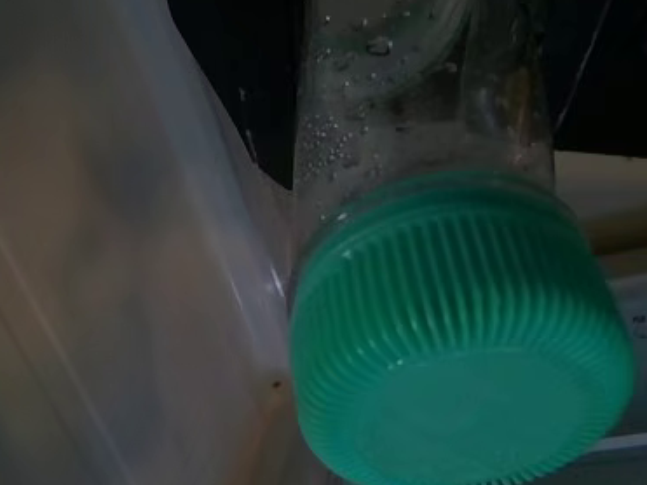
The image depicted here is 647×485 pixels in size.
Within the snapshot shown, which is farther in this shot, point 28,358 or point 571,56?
point 28,358

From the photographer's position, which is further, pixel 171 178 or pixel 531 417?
pixel 171 178

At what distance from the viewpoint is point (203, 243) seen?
44.1 cm

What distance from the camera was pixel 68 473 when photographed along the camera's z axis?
0.996 feet

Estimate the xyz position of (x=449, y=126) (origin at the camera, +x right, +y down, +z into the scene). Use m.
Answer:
(0.012, -0.011, 0.065)

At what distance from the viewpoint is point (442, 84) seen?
6.6 cm

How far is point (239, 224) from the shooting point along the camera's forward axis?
462mm

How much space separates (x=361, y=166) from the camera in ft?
0.213

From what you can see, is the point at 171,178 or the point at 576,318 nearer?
the point at 576,318

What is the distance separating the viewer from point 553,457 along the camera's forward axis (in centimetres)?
6.8

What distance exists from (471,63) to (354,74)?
11mm

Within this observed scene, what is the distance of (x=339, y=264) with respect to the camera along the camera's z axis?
0.199 feet

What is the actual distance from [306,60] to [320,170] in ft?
0.046

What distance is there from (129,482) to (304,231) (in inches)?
12.42

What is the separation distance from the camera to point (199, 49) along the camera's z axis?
0.075m

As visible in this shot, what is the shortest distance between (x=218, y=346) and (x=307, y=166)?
1.306 feet

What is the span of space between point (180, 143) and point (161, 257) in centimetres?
7.6

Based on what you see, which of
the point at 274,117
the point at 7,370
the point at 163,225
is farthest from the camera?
the point at 163,225

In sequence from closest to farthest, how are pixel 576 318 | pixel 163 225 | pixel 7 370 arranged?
1. pixel 576 318
2. pixel 7 370
3. pixel 163 225

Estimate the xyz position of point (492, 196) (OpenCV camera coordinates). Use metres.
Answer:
(0.015, -0.004, 0.060)

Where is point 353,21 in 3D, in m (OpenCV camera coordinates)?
(0.003, -0.022, 0.071)

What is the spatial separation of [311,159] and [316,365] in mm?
21

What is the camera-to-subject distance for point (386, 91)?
67 millimetres
